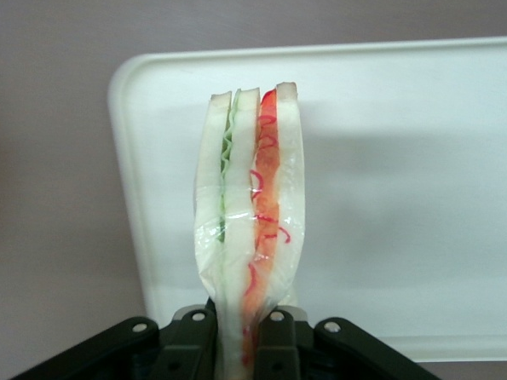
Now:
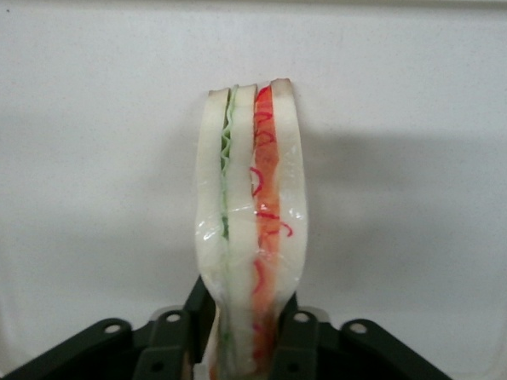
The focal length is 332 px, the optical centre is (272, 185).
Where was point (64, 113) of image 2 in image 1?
hidden
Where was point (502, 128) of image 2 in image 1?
out of view
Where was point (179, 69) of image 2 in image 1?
[314, 104]
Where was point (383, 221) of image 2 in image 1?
[472, 211]
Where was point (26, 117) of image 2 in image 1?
[195, 148]
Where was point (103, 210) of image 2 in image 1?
hidden
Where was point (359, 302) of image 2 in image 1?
[451, 279]
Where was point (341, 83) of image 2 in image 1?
[439, 106]
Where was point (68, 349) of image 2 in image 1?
on the gripper
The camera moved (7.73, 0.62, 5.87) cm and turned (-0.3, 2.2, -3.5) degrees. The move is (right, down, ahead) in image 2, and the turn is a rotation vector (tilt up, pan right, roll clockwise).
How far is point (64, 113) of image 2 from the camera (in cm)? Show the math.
Match in image 1: hidden, so can't triangulate
Depth ~ 19.2 cm
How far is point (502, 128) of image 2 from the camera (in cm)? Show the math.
Match in image 1: out of view, so can't triangulate
Depth ~ 19.1 cm
